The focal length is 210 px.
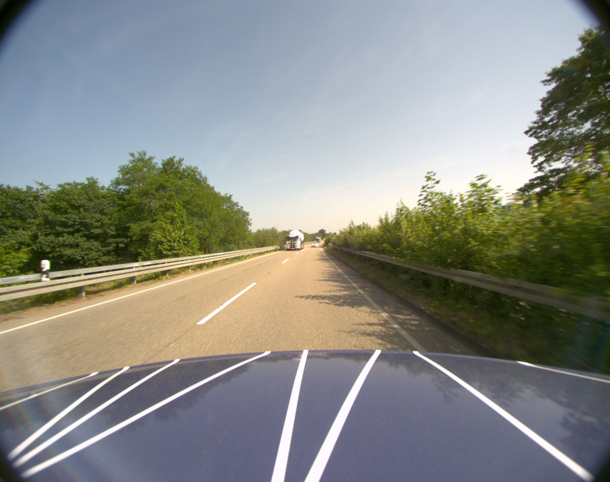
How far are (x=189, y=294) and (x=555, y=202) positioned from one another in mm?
9100

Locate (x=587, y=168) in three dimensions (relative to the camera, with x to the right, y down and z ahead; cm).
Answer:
(1739, -460, 1323)

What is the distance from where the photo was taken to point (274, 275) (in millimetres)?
10841

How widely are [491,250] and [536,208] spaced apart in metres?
0.90

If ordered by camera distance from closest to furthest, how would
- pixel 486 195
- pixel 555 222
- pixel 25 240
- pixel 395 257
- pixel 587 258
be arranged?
pixel 587 258 < pixel 555 222 < pixel 486 195 < pixel 395 257 < pixel 25 240

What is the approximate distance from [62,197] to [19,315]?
26.8 metres

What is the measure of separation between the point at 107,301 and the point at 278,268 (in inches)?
333

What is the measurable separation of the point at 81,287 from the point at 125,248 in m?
24.2

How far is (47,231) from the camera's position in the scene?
878 inches

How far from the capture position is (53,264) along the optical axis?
24.3 meters

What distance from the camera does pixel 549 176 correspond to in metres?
15.5

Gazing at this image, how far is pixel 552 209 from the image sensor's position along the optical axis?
3.06 metres

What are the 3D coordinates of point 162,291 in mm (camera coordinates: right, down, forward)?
(-5332, 1794, 7961)

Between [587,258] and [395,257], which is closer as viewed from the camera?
[587,258]

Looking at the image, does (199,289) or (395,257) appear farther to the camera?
(199,289)

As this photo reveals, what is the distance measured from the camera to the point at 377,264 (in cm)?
1004

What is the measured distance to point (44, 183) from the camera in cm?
2577

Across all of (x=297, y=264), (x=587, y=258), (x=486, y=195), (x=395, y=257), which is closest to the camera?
(x=587, y=258)

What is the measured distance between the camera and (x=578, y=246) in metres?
2.47

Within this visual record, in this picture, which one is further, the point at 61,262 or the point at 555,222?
the point at 61,262

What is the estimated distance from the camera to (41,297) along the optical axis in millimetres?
5595

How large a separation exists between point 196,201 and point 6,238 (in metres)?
16.7

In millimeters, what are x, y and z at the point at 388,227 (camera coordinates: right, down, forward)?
(3260, -614, 8447)
